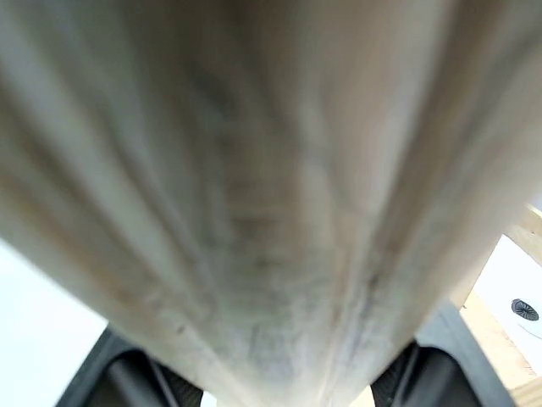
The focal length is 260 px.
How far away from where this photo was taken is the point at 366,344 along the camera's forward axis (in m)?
0.061

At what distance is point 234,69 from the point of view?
0.046m

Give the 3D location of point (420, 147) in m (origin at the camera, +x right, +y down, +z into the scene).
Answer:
(0.027, -0.013, 0.050)

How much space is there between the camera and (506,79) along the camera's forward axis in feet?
0.161

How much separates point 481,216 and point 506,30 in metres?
0.037

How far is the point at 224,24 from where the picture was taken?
4.4 centimetres

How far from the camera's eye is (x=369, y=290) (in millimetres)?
57

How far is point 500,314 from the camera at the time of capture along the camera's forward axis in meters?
0.240

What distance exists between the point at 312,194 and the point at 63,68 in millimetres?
49

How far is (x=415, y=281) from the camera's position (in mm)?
58

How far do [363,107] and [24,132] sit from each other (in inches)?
2.66

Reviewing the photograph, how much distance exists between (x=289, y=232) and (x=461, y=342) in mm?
41

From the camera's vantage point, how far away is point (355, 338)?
0.060m

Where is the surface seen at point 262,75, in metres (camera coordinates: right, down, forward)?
(-0.003, -0.026, 0.047)

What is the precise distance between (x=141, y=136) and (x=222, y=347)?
5.0 centimetres

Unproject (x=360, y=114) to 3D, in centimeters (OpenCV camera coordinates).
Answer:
(1.5, -2.0, 4.9)

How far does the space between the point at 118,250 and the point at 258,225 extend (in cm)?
3.1

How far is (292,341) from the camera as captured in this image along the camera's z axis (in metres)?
0.060
